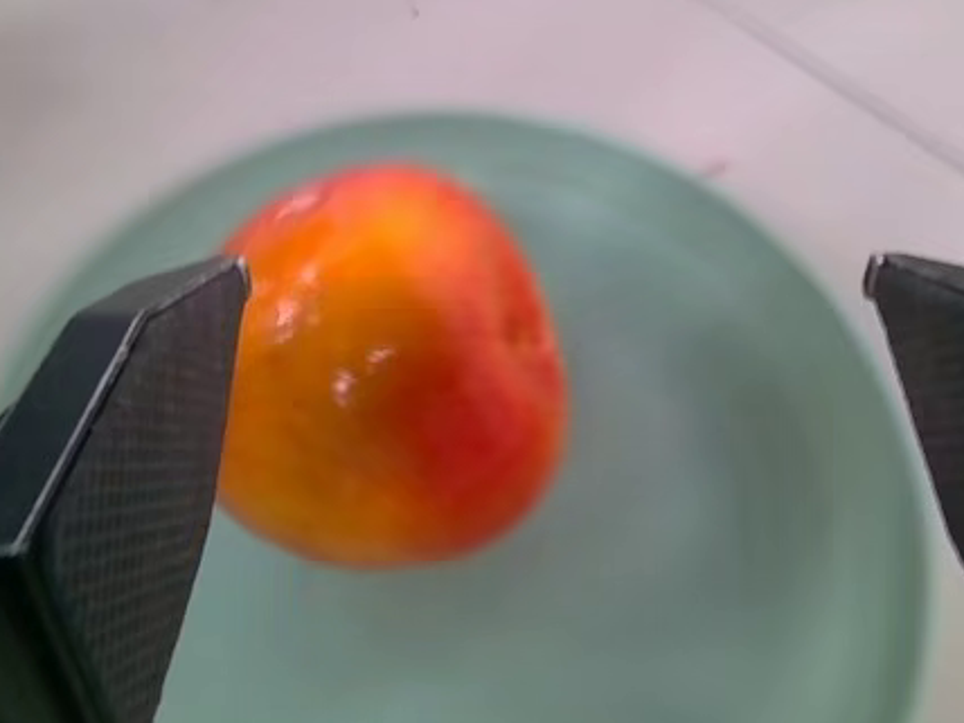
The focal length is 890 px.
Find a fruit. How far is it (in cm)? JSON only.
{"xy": [399, 393], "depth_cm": 14.5}
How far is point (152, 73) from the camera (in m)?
0.293
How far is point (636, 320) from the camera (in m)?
0.220
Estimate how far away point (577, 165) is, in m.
0.240
